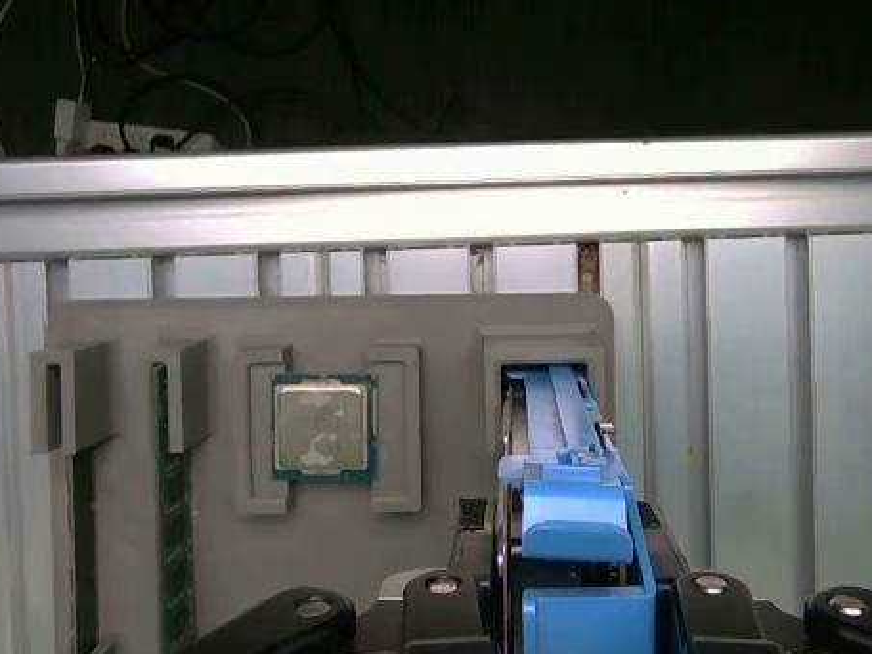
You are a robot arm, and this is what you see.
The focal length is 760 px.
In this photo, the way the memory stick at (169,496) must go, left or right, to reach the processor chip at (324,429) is right.
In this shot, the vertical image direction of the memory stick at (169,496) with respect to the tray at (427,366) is down.
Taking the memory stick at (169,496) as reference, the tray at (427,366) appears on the right side in the photo.
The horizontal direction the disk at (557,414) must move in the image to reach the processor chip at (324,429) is left.
